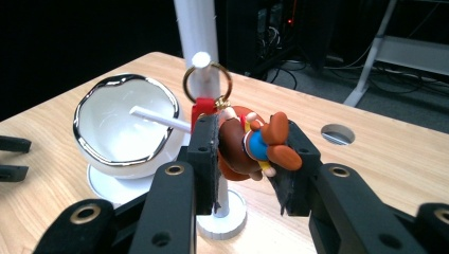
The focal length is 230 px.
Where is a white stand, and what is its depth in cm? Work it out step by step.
Position in the image: (220, 225)
Opposite edges: (210, 238), (237, 193)
Apparent span = sqrt((237 - 210)**2 + (238 - 193)**2) = 52 px
Real span ~ 5.7 cm
Distance from the camera = focal length * real span / apparent span = 230 * 5.7 / 52 = 25.2 cm
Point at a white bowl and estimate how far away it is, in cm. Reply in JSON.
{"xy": [126, 144], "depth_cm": 31.8}
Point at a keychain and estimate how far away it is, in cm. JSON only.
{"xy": [253, 146], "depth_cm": 9.0}
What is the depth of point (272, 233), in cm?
25.2
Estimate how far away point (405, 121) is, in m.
1.322
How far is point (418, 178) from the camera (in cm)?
29.1
